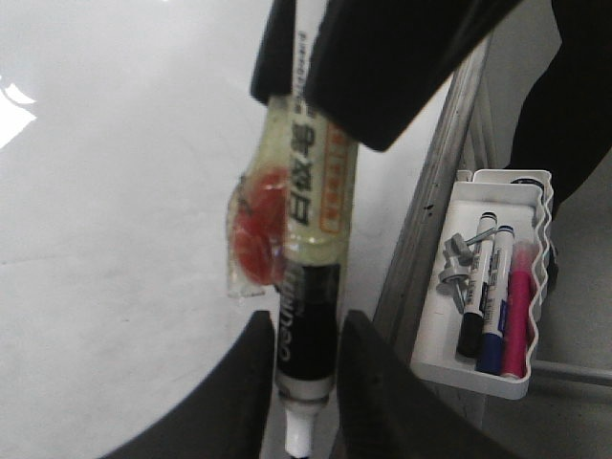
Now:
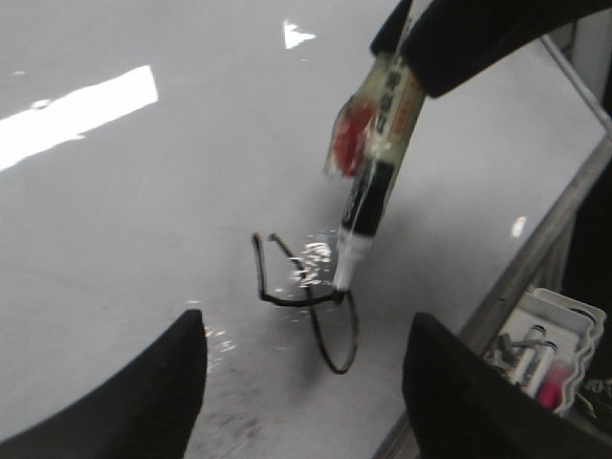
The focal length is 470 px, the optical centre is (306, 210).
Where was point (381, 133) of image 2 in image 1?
moved
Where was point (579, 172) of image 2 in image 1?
hidden
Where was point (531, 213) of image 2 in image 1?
hidden
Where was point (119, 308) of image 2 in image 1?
out of view
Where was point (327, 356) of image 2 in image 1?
hidden
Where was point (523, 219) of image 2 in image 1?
hidden
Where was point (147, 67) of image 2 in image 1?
out of view
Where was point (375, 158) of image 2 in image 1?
moved
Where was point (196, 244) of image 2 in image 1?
out of view
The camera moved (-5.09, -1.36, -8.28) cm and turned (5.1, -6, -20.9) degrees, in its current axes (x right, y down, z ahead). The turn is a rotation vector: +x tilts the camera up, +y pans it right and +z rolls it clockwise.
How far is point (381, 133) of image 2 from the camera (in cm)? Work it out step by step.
Same point in image 1: it moved, so can't triangulate
Depth by eye ≈ 16.4 cm
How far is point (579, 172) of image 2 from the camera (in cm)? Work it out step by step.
Same point in image 1: hidden, so can't triangulate
Depth by eye ≈ 46.5 cm
